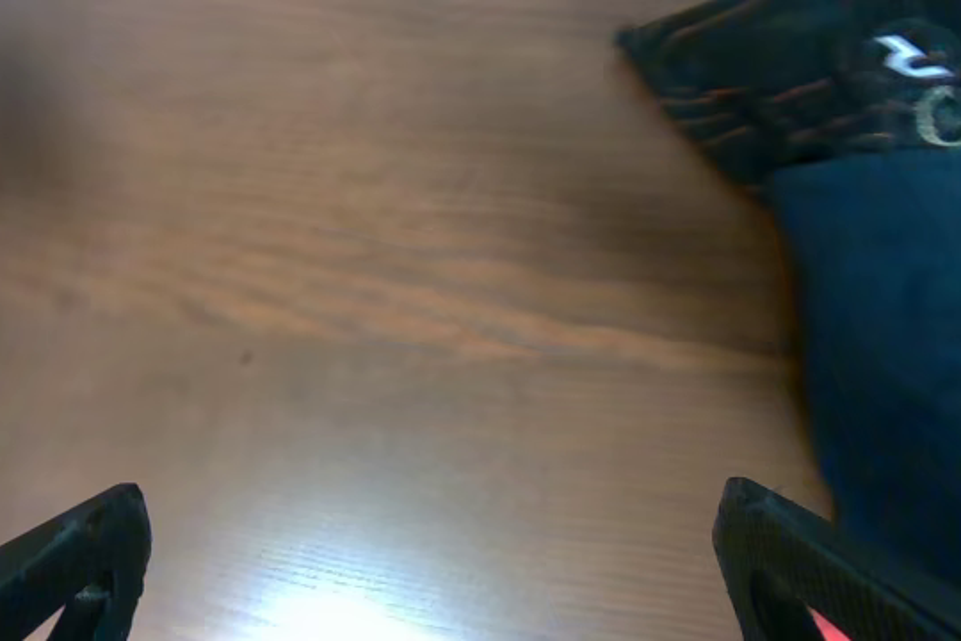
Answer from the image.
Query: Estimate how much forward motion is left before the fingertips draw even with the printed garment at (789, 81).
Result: 26.8 cm forward.
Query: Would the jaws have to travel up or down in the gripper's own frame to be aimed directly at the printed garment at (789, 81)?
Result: Go up.
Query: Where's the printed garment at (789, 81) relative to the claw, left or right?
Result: Confirmed: right.
